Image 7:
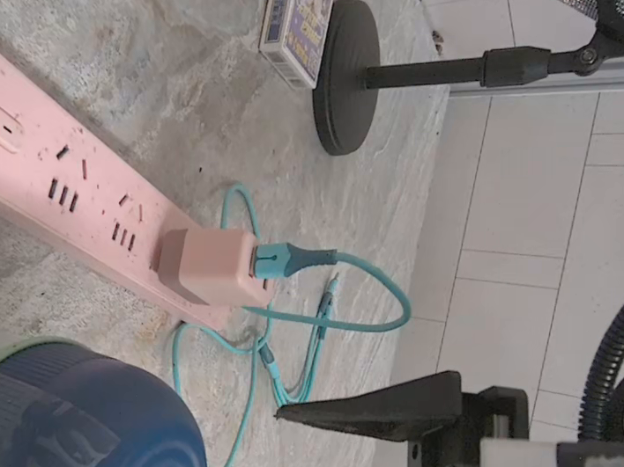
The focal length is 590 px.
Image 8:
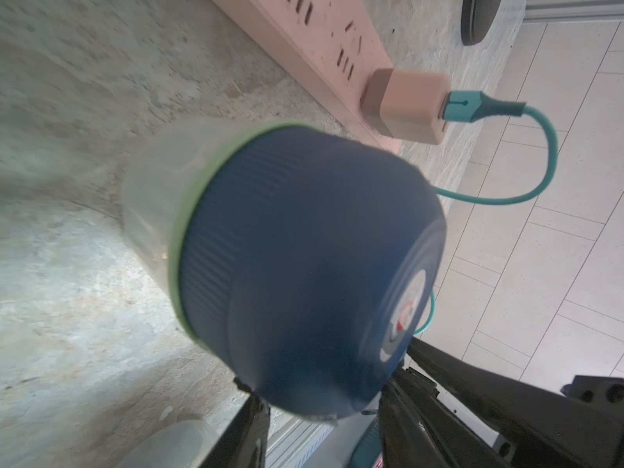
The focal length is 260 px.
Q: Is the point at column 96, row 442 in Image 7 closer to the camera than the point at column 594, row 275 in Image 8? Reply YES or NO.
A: YES
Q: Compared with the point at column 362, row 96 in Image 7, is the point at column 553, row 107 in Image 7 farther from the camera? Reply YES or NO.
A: YES
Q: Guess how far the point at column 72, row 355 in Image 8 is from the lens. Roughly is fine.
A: 12 cm
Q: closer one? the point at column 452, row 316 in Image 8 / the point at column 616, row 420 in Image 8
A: The point at column 616, row 420 in Image 8
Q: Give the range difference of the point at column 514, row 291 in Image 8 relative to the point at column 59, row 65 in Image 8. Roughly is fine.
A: 55 cm
